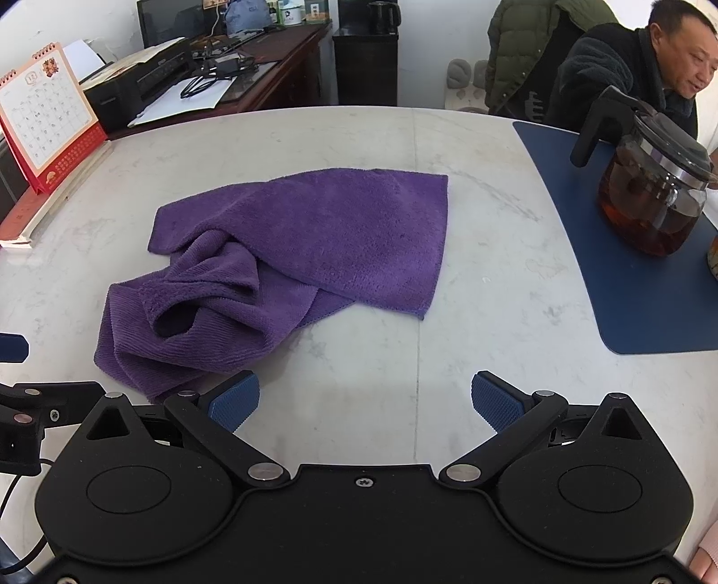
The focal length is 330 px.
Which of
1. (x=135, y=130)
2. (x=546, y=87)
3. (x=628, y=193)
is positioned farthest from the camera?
(x=546, y=87)

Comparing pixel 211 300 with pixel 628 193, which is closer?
pixel 211 300

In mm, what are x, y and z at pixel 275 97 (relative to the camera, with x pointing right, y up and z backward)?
(-245, 545, -785)

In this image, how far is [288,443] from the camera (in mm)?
193

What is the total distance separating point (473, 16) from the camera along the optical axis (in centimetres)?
124.0

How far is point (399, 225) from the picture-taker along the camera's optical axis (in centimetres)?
27.0

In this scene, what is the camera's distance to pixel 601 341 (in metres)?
0.223

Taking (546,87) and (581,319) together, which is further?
(546,87)

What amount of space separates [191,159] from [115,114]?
464 millimetres

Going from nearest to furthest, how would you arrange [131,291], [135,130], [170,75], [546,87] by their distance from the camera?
[131,291] → [135,130] → [170,75] → [546,87]

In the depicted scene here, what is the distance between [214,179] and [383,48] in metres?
1.373

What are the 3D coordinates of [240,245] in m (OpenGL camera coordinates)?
(-0.096, 0.038, -0.246)

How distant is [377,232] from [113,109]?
2.562ft

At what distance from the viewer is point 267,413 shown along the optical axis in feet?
0.671

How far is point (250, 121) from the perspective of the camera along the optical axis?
0.452 m

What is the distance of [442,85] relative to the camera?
158.0 centimetres

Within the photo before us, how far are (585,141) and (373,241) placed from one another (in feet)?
0.975

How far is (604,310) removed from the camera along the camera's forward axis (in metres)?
0.239

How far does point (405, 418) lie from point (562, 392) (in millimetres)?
116

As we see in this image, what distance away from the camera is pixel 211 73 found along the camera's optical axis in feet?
2.230

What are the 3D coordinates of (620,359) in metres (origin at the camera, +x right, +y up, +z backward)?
(0.211, -0.053, -0.212)

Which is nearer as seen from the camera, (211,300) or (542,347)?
(211,300)

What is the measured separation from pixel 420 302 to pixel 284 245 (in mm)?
116
